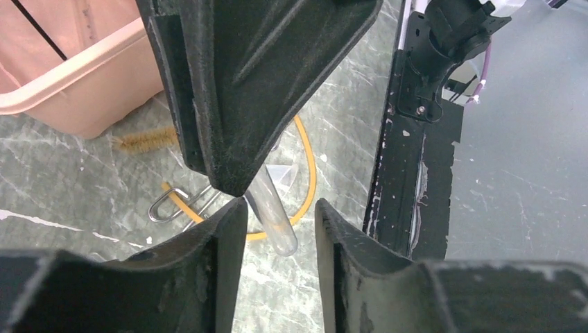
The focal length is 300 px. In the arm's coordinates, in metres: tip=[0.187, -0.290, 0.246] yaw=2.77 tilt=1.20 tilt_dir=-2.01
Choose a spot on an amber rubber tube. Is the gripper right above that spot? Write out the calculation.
Amber rubber tube: pixel (312, 173)
Going straight down, the gripper lands at: (258, 238)
Offset right in the image ≈ 0.069 m
Offset up in the image ≈ 0.088 m
Image right, in the arm's axes = (cos(yaw), sin(yaw)) = (cos(2.77), sin(2.77)) = (-0.932, 0.363)
Image up, in the arm's axes = (-sin(yaw), cos(yaw)) = (-0.363, -0.932)
Move = offset right × image right + offset up × image up = 0.069 × (-0.932, 0.363) + 0.088 × (-0.363, -0.932) = (-0.096, -0.057) m
New position = tip + move = (0.187, -0.290) + (-0.096, -0.057) = (0.091, -0.347) m
Length of the move = √((-0.096)² + (-0.057)²) = 0.112 m
Lined up (within 0.02 m)? 0.112 ≥ 0.02, so no
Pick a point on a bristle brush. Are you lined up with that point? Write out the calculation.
Bristle brush: pixel (141, 139)
Going straight down, the gripper lands at: (258, 238)
Offset right in the image ≈ -0.153 m
Offset up in the image ≈ 0.120 m
Image right, in the arm's axes = (cos(yaw), sin(yaw)) = (cos(2.77), sin(2.77)) = (-0.932, 0.363)
Image up, in the arm's axes = (-sin(yaw), cos(yaw)) = (-0.363, -0.932)
Move = offset right × image right + offset up × image up = -0.153 × (-0.932, 0.363) + 0.120 × (-0.363, -0.932) = (0.099, -0.167) m
New position = tip + move = (0.187, -0.290) + (0.099, -0.167) = (0.286, -0.457) m
Length of the move = √(0.099² + (-0.167)²) = 0.194 m
Lined up (within 0.02 m)? 0.194 ≥ 0.02, so no
